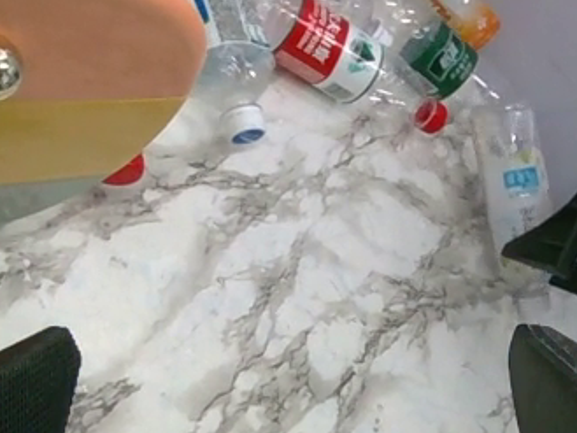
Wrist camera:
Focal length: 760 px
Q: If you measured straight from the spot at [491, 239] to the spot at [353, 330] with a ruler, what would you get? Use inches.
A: roughly 9.5 in
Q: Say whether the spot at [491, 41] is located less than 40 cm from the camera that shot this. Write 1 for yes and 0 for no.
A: 0
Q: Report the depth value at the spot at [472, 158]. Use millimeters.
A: roughly 818 mm
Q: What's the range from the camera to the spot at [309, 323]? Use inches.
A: roughly 23.2 in
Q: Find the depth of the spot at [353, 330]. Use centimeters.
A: roughly 61.3 cm
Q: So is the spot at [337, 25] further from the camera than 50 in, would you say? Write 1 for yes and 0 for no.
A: 0
